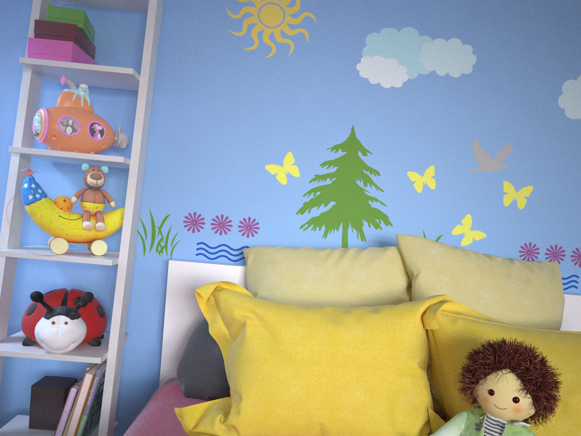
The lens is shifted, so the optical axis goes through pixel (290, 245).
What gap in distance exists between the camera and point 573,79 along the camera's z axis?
5.90 ft

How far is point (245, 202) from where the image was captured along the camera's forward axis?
1.78 m

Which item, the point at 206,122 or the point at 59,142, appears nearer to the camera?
the point at 59,142

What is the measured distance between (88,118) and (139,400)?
0.99 m

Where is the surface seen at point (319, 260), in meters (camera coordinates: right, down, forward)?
(0.09, 0.05, 1.55)

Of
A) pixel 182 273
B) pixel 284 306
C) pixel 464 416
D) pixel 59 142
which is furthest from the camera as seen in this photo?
pixel 182 273

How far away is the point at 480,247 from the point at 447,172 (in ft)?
0.97

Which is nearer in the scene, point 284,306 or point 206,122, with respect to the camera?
point 284,306

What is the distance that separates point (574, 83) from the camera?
180cm

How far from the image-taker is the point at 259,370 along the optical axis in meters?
1.15

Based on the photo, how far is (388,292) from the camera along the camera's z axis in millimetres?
1493

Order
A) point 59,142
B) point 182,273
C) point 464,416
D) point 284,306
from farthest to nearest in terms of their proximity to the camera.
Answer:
1. point 182,273
2. point 59,142
3. point 284,306
4. point 464,416

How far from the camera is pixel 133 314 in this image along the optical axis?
179cm

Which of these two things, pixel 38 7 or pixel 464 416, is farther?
pixel 38 7

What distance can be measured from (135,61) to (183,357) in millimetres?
1030

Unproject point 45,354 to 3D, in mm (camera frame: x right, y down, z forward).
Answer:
(-706, 313, 1446)

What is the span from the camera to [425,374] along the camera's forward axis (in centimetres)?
120

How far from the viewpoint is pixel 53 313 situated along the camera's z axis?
1.43 m

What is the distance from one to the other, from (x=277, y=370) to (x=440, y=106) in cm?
116

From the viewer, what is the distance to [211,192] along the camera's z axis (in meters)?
1.78

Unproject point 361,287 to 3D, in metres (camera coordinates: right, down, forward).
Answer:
(0.21, 0.12, 1.48)

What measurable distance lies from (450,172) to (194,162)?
3.00 feet

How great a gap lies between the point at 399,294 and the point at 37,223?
1098 millimetres
